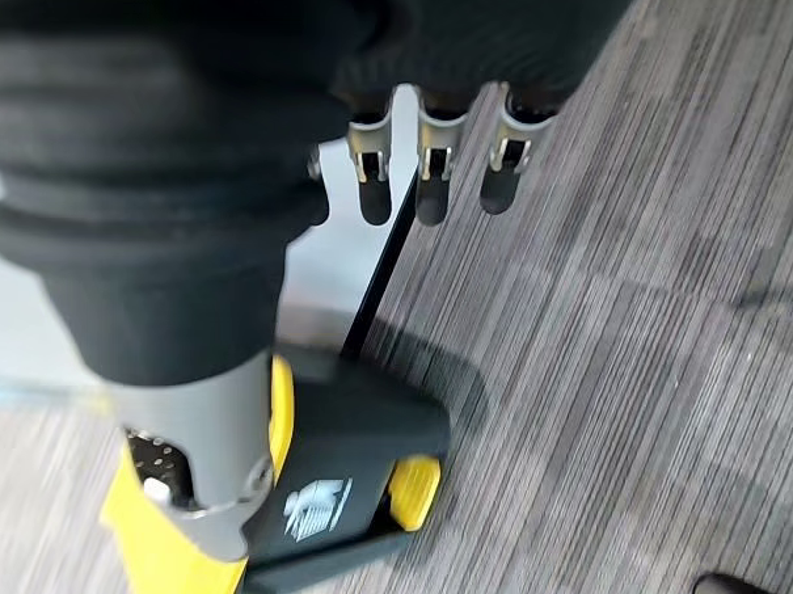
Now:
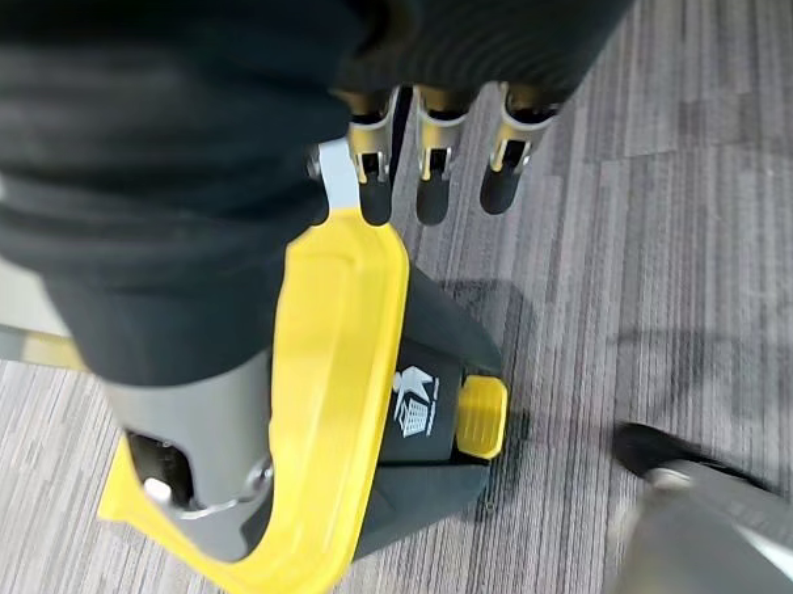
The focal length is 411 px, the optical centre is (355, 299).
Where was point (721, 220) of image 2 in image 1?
[684, 385]
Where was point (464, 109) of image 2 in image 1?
on the gripper
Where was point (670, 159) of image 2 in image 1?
[659, 298]
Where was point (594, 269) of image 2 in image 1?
[548, 389]
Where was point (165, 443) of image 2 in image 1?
on the gripper
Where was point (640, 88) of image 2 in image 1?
[659, 202]
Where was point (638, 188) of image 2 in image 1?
[617, 319]
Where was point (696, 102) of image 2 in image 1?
[711, 240]
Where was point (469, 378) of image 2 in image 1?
[407, 459]
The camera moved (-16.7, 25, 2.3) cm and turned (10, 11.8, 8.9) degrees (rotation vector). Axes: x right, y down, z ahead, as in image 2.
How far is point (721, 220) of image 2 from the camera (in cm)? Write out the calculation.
Same point in image 1: (684, 385)
Lens distortion: small
Corrected for the turn = (684, 385) rotated by (-10, -11.8, -8.9) degrees = (586, 404)
Shift in y = 404 − 220 = 184 px
Pixels from centre = 404 − 299 = 105 px
Depth = (focal length × move down − pixels from centre × move ahead) / shift = (411 × 25 − 105 × 2.3) / 184 = (10275 − 241.5) / 184 = 10033.5 / 184 = 54.5 cm
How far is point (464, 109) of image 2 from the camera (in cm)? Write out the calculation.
Same point in image 1: it moves with the camera, so can't triangulate
Estimated depth ≈ 11.5 cm
